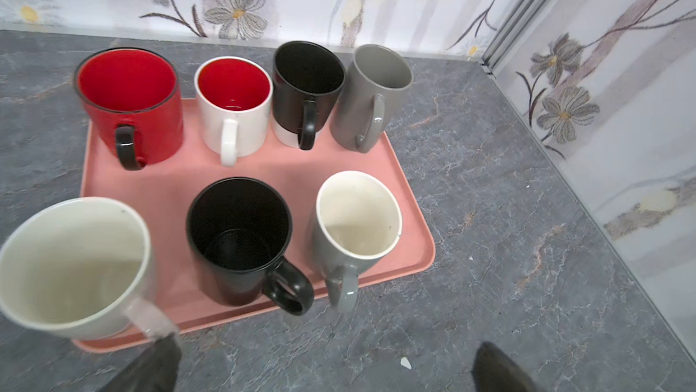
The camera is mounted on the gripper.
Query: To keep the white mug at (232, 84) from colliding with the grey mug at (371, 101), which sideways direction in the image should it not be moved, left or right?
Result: right
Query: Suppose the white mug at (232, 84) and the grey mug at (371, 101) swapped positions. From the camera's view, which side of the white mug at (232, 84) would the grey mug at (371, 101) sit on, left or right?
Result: left
